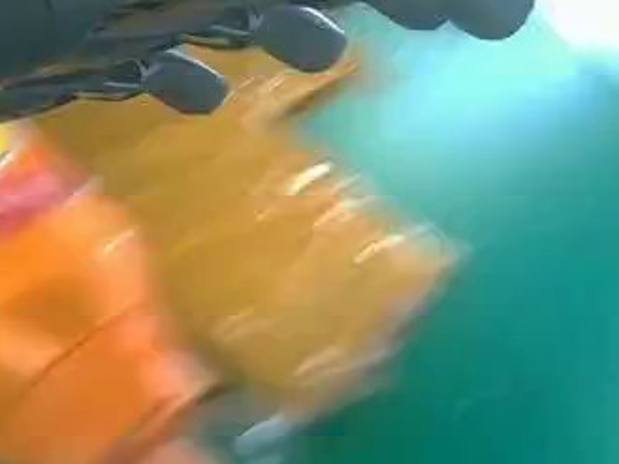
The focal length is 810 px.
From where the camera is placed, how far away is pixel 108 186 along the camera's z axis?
326 millimetres

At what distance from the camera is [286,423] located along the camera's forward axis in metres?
0.273

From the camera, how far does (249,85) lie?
41.4 cm

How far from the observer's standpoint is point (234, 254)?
0.324m

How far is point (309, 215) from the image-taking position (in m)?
0.354

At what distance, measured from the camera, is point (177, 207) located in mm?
333

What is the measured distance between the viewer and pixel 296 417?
0.277 metres

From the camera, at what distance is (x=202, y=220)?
331mm

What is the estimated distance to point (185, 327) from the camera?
29.0 cm
